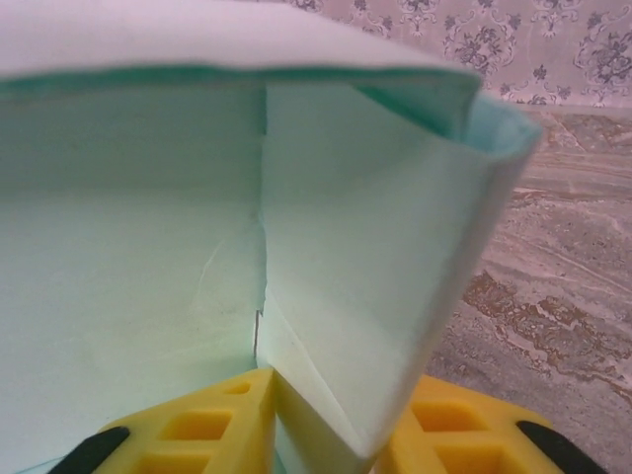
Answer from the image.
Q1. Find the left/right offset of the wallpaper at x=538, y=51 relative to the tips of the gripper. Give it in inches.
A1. Right: 8.0 in.

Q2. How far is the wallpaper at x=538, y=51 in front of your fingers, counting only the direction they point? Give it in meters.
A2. Roughly 0.317 m.

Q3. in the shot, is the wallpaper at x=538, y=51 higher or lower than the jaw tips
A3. Higher.

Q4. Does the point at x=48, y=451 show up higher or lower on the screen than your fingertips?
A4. Lower.

